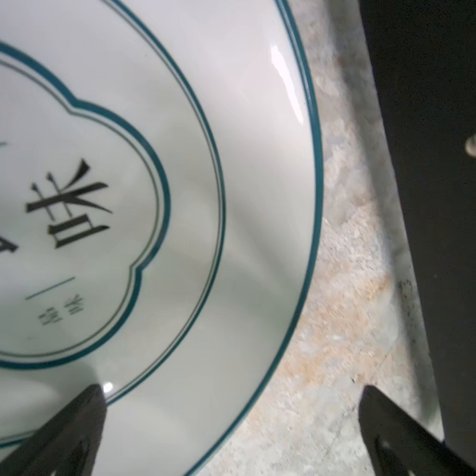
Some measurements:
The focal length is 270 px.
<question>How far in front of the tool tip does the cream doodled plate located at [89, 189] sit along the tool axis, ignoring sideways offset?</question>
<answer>Around 2.7 centimetres.</answer>
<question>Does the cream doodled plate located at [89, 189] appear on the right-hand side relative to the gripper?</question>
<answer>No.</answer>
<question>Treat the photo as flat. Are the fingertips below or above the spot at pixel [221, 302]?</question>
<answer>Below.</answer>
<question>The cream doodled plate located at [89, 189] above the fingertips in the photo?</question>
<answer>Yes.</answer>
